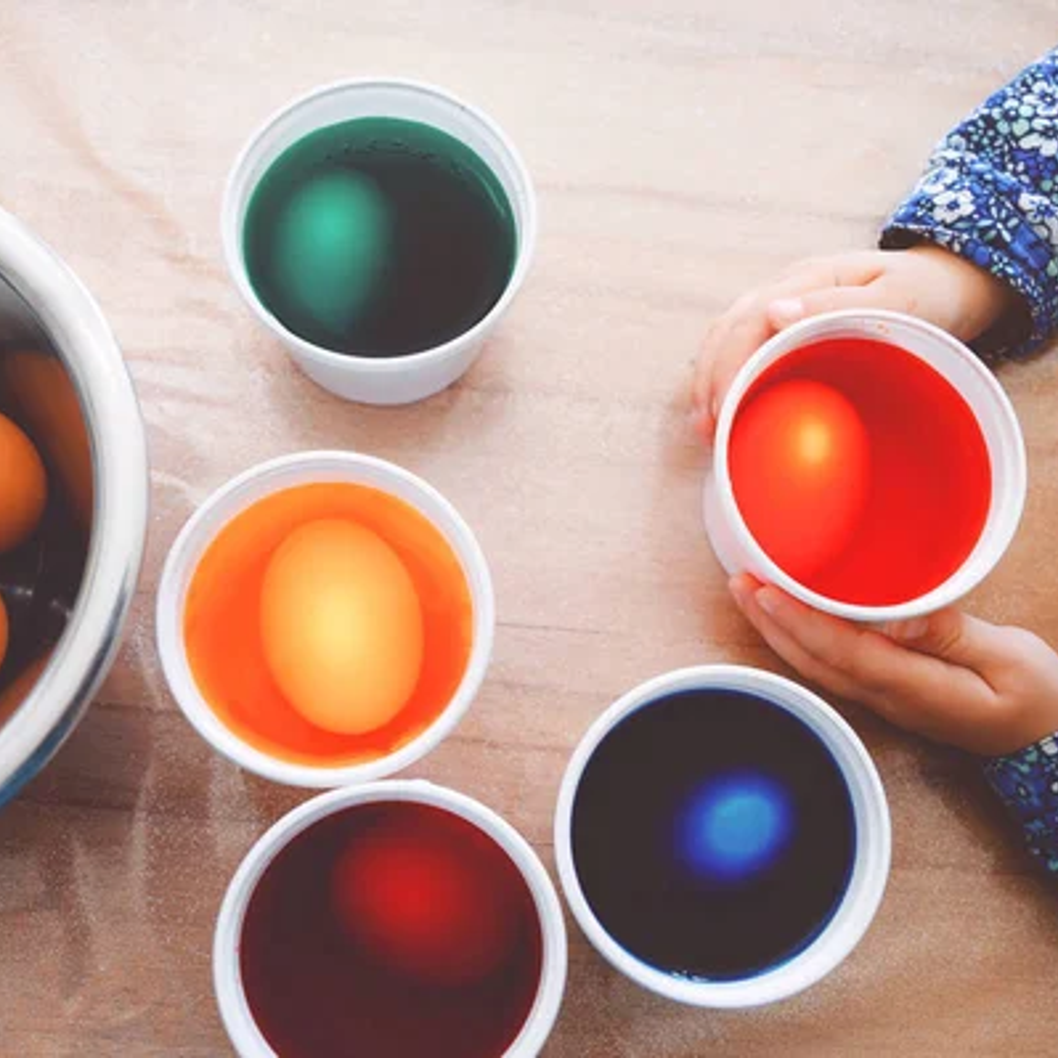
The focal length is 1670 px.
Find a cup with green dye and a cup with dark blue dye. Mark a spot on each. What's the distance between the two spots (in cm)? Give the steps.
Cup with green dye: pixel (380, 234), depth ≈ 47.7 cm
Cup with dark blue dye: pixel (722, 836), depth ≈ 45.6 cm
Offset across the image ≈ 19.3 cm
Depth offset = 47.7 − 45.6 = 2.1 cm
Straight-line distance = √(offset across the image² + depth offset²) = √(19.3² + 2.1²) = 19.4 cm
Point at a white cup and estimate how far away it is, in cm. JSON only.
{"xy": [860, 871], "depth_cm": 44.4}
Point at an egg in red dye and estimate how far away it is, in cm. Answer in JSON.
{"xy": [799, 473], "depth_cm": 46.4}
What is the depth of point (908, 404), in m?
0.482
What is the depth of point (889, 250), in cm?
52.3
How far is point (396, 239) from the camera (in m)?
0.478
